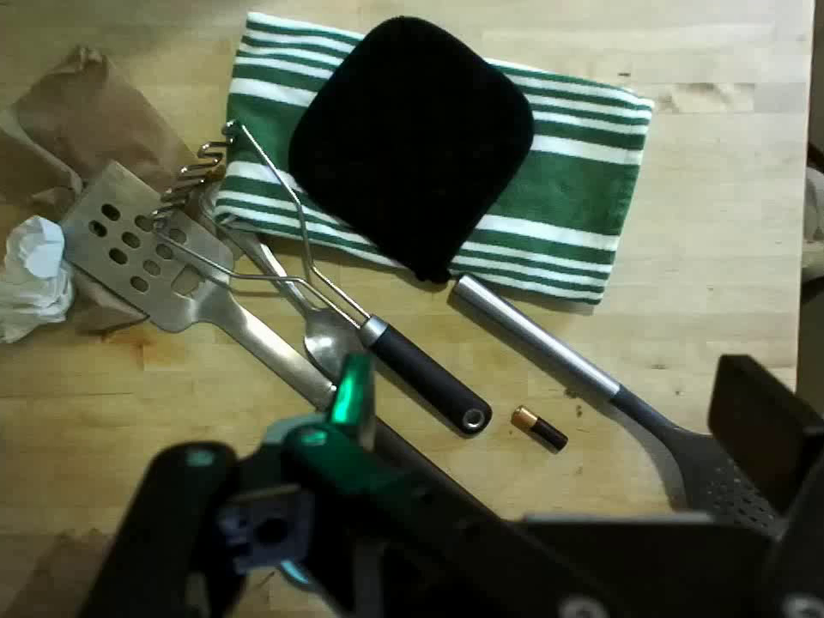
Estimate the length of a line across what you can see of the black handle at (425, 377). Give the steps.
Physical size: about 13.0 cm
Endpoints: (362, 326), (485, 426)
Size in the image = sqrt((485 - 362)^2 + (426 - 326)^2) = 159 px
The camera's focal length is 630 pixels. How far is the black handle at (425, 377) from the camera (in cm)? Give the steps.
Depth = focal length * physical size / size in the image = 630 * 13.0 / 159 = 51.5 cm
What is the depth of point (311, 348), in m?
0.515
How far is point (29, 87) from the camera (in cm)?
50.8
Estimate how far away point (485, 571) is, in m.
0.076
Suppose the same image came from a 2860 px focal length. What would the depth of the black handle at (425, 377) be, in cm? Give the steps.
Depth = focal length * physical size / size in the image = 2860 * 13.0 / 159 = 233.8 cm
